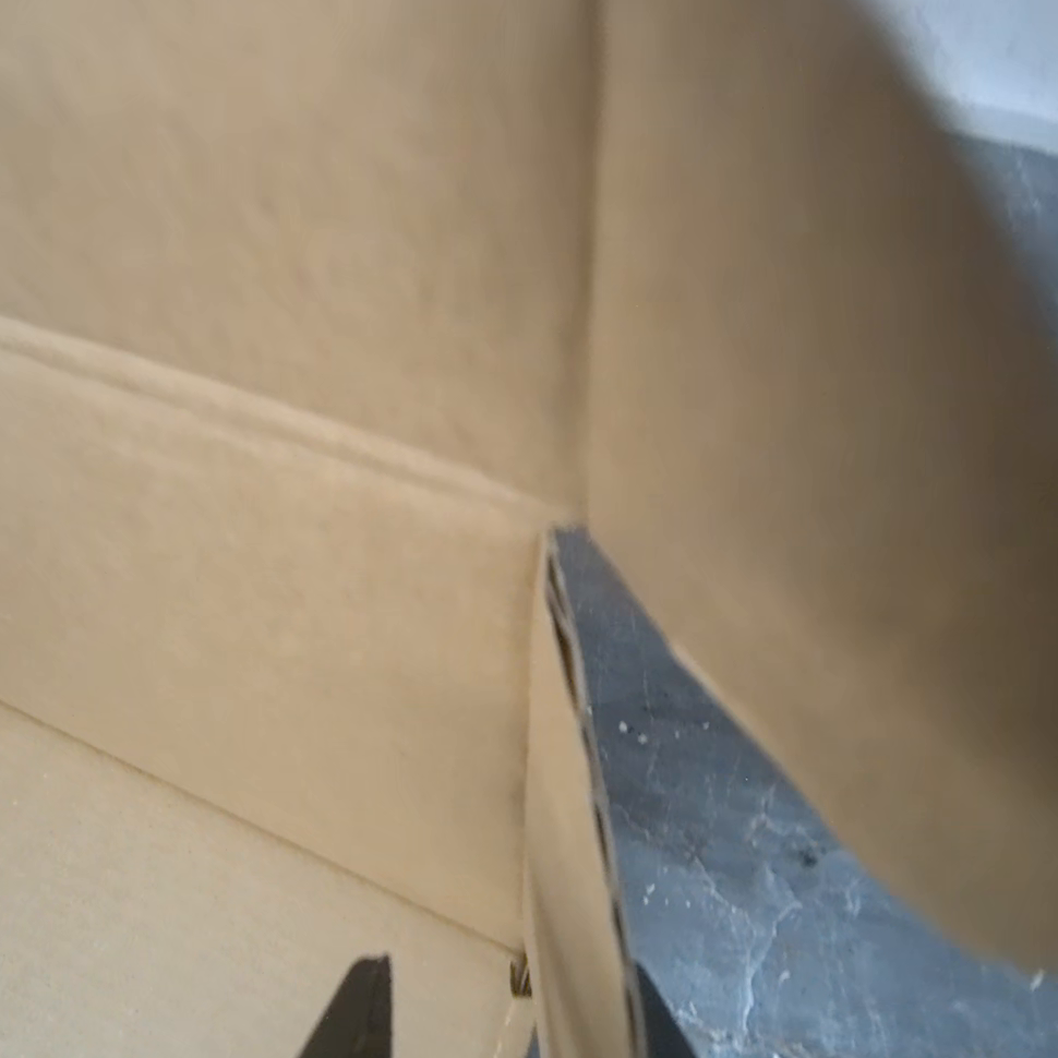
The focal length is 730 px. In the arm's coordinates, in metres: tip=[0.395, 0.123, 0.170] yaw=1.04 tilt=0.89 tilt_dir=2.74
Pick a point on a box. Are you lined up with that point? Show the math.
Box: pixel (130, 288)
Spot straight below the gripper: (559, 948)
Error right in the image ≈ -0.023 m
Error up in the image ≈ 0.057 m
Image right, in the arm's axes = (cos(yaw), sin(yaw)) = (cos(1.04), sin(1.04)) = (0.506, 0.862)
Image up, in the arm's axes = (-sin(yaw), cos(yaw)) = (-0.862, 0.506)
Move = error right × image right + error up × image up = -0.023 × (0.506, 0.862) + 0.057 × (-0.862, 0.506) = (-0.061, 0.009) m
Target = tip + move = (0.395, 0.123) + (-0.061, 0.009) = (0.334, 0.132) m
Length of the move = √((-0.061)² + 0.009²) = 0.062 m
Lined up (within 0.02 m)? 0.062 ≥ 0.02, so no
